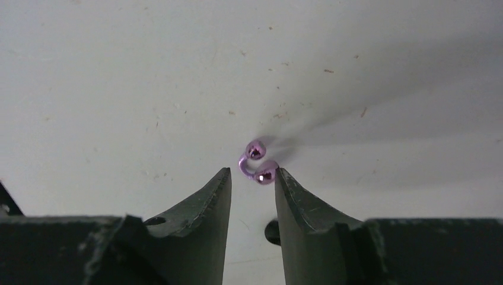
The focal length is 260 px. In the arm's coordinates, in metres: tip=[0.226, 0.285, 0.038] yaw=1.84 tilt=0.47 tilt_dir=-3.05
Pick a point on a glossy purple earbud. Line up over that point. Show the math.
Glossy purple earbud: pixel (264, 175)
Going straight down, the gripper lands at: (250, 156)
Gap right in the image ≈ 0.010 m
Gap up in the image ≈ -0.015 m
Image right, in the arm's axes = (cos(yaw), sin(yaw)) = (cos(1.84), sin(1.84)) = (-0.266, 0.964)
Image up, in the arm's axes = (-sin(yaw), cos(yaw)) = (-0.964, -0.266)
Move = gap right * image right + gap up * image up = 0.010 * (-0.266, 0.964) + (-0.015) * (-0.964, -0.266) = (0.012, 0.014) m
Target = tip + move = (0.226, 0.285) + (0.012, 0.014) = (0.238, 0.299) m
Length of the move = sqrt(0.012^2 + 0.014^2) = 0.018 m
Lined up to begin with (within 0.02 m)? 0.018 < 0.02, so yes
